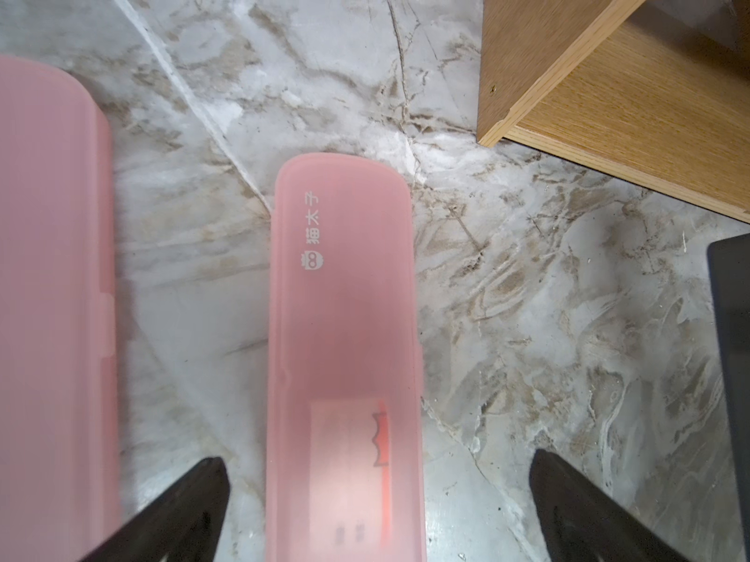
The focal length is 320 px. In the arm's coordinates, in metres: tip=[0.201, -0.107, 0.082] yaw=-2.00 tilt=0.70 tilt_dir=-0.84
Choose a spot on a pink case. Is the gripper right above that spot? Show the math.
Pink case: at (345, 358)
Where the gripper would land: (341, 426)
Gap right in the picture ~ 0.001 m
Gap up in the picture ~ 0.029 m
Picture right, in the arm's axes = (cos(yaw), sin(yaw)) = (cos(-2.00), sin(-2.00)) = (-0.416, -0.909)
Picture up, in the arm's axes = (-sin(yaw), cos(yaw)) = (0.909, -0.416)
Move = gap right * picture right + gap up * picture up = 0.001 * (-0.416, -0.909) + 0.029 * (0.909, -0.416) = (0.026, -0.013) m
Target = tip + move = (0.201, -0.107) + (0.026, -0.013) = (0.227, -0.120) m
Distance to move = sqrt(0.026**2 + (-0.013)**2) = 0.029 m
Lined up (within 0.02 m)? 0.029 >= 0.02, so no
